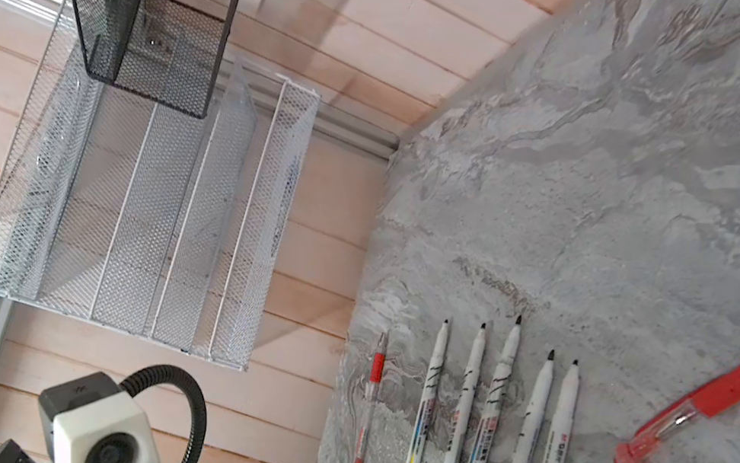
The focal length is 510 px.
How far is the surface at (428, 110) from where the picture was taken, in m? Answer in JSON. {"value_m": 0.722}
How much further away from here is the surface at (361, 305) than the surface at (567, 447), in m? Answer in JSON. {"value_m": 0.341}
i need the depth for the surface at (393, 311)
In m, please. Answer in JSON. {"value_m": 0.573}
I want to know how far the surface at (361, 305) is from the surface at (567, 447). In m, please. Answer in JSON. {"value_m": 0.365}
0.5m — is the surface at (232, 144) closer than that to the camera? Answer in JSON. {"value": false}
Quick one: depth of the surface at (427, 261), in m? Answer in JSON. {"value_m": 0.550}
